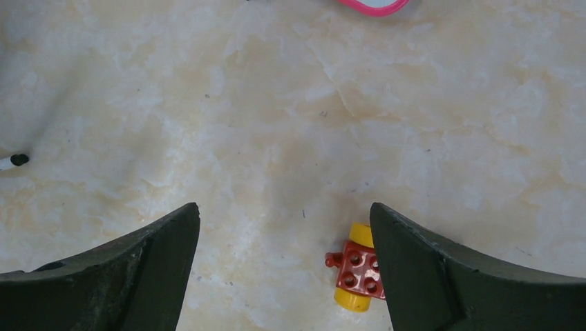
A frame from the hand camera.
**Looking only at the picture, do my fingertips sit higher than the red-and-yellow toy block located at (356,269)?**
Yes.

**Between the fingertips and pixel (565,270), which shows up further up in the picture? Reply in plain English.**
In the picture, the fingertips appear further up.

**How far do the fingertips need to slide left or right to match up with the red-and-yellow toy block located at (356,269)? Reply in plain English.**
Estimate: 0.049 metres to the right.

